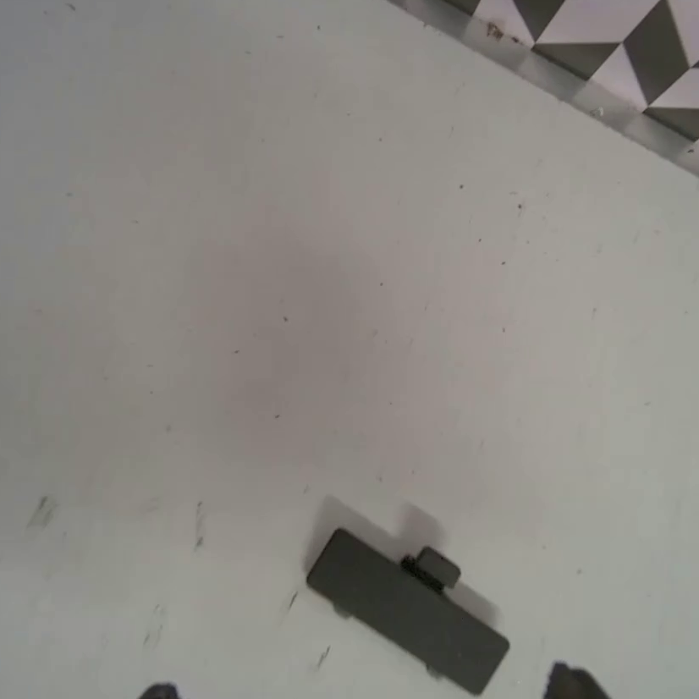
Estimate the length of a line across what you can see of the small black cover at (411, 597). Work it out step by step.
Physical size ≈ 6.5 cm
Opposite edges: (328, 542), (503, 657)
Size in pixels = √((503 - 328)² + (657 - 542)²) = 209 px
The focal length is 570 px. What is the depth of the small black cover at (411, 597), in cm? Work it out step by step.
Depth = focal length · physical size / size in pixels = 570 · 6.5 / 209 = 17.7 cm
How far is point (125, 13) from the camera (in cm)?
19.2
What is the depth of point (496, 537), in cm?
18.4
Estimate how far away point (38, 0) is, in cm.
18.6
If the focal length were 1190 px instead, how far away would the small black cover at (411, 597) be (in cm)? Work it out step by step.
Depth = focal length · physical size / size in pixels = 1190 · 6.5 / 209 = 37.0 cm
